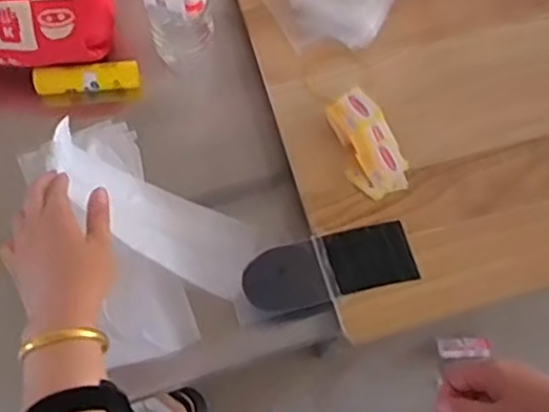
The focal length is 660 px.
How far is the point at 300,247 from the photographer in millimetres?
652

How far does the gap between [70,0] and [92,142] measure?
150 millimetres

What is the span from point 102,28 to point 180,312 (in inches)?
12.26

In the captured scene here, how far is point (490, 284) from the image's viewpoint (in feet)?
2.20

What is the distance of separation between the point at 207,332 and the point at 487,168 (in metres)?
0.33

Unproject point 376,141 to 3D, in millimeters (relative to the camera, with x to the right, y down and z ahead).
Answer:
(104, -66, 678)

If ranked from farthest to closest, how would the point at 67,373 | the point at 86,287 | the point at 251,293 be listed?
the point at 251,293, the point at 86,287, the point at 67,373

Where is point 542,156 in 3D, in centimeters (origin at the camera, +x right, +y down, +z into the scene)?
(27.4, -5.1, 68.0)

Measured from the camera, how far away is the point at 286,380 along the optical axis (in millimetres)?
1111

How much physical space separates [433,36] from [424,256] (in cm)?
24.8

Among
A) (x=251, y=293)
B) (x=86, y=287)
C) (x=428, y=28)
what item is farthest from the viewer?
(x=428, y=28)

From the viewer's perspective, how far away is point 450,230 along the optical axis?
67.0 centimetres

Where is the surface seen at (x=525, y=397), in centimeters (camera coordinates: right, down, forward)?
(19.8, 15.1, 52.3)

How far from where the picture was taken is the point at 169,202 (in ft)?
2.30

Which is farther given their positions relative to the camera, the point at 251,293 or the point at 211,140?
the point at 211,140

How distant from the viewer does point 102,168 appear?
0.69 m

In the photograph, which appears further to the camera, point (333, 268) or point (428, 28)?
point (428, 28)

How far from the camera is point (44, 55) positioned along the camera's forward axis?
27.17 inches

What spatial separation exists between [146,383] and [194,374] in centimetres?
4.9

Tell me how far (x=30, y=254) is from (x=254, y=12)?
369 mm

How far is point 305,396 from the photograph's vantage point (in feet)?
3.63

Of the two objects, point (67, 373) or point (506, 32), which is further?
point (506, 32)

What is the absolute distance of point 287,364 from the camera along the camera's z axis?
1121 millimetres
